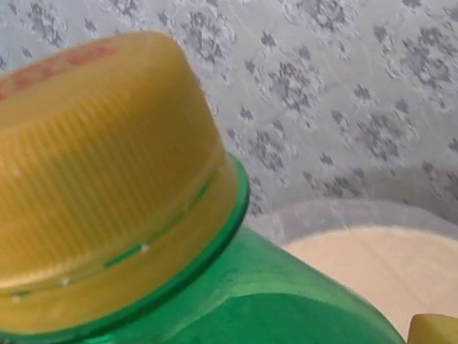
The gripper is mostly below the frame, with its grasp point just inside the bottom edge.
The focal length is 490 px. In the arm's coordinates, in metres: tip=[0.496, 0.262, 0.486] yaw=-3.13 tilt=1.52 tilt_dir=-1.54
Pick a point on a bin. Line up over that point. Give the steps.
Bin: at (435, 275)
Where the gripper would land: (242, 340)
Offset right in the image ≈ 0.050 m
Offset up in the image ≈ 0.176 m
Image right, in the arm's axes = (cos(yaw), sin(yaw)) = (cos(-3.13), sin(-3.13)) = (-1.000, -0.012)
Image up, in the arm's axes = (-sin(yaw), cos(yaw)) = (0.012, -1.000)
Move = offset right × image right + offset up × image up = 0.050 × (-1.000, -0.012) + 0.176 × (0.012, -1.000) = (-0.048, -0.177) m
Goal = tip + move = (0.496, 0.262) + (-0.048, -0.177) = (0.448, 0.085) m
Distance to move = √((-0.048)² + (-0.177)²) = 0.183 m
Lined up before the move (within 0.02 m)? 0.183 ≥ 0.02, so no
